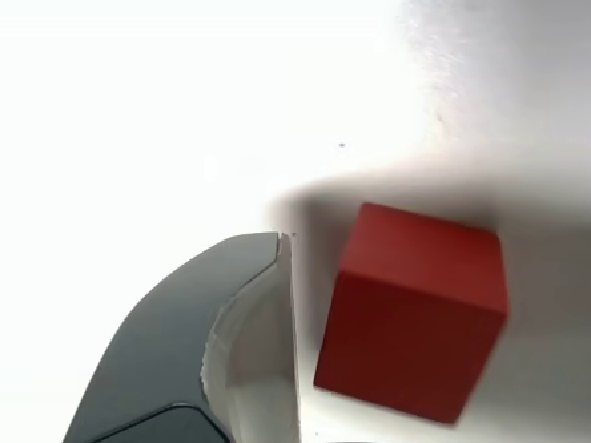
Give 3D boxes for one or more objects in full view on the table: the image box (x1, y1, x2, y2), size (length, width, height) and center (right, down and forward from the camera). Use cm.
1. red cube: [314, 204, 508, 423], [3.8, 3.1, 4.9], [3.1, 2.1, 13.9] cm

